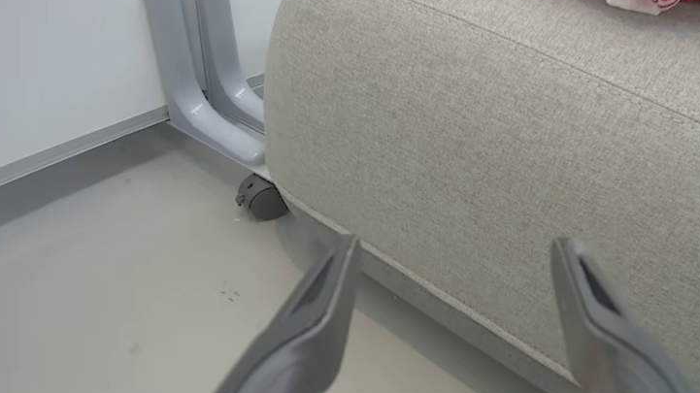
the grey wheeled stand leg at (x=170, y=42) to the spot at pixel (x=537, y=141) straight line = 18 inches.
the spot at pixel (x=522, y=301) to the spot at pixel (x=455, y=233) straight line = 3 inches.
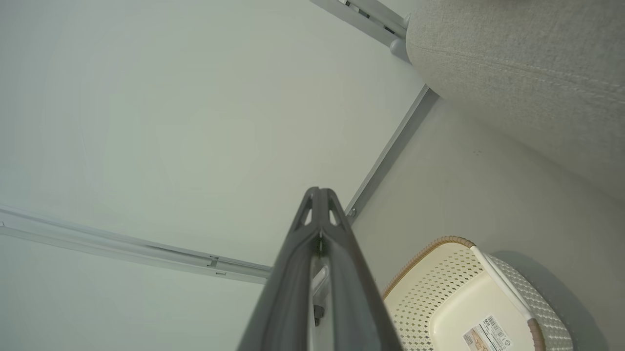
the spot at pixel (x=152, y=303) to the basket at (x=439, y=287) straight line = 34 inches.
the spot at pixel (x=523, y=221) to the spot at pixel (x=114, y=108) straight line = 39 inches.
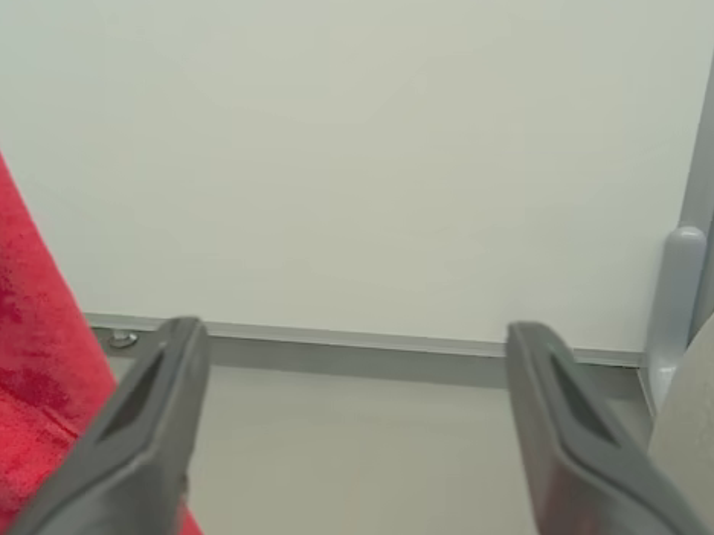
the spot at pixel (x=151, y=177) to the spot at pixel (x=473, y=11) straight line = 15 inches.
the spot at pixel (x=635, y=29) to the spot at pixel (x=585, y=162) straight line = 5 inches.
